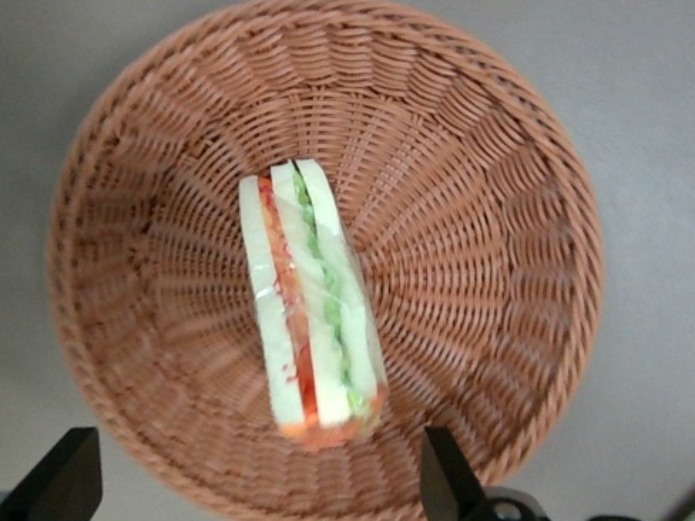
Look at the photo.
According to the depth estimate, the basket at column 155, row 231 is 326 millimetres from the camera.
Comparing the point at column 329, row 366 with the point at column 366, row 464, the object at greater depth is the point at column 366, row 464.
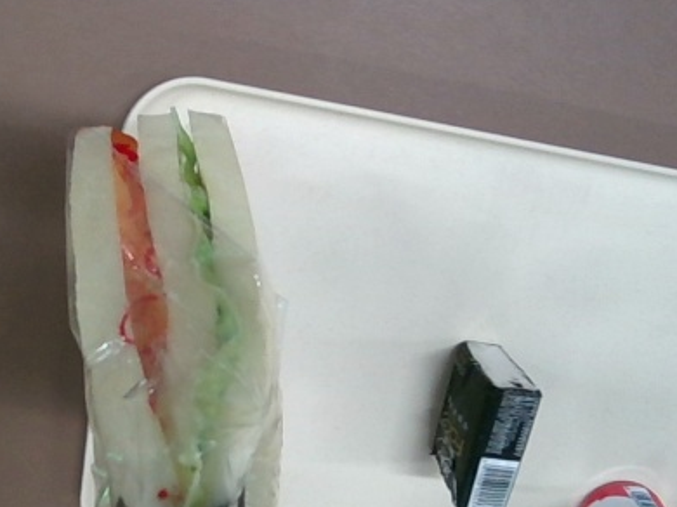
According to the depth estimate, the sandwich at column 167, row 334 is 136 millimetres from the camera.
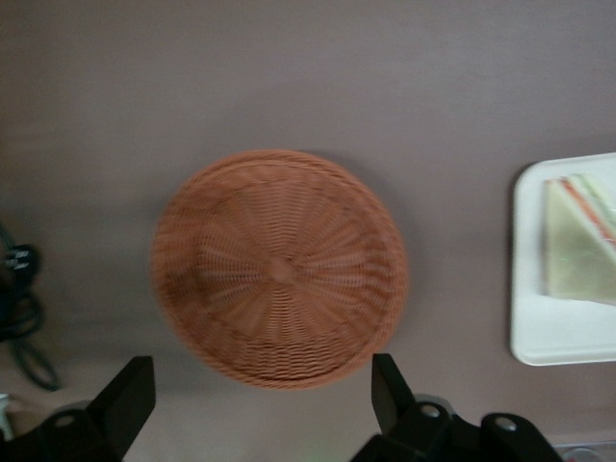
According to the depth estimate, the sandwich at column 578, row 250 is 441 millimetres from the camera.
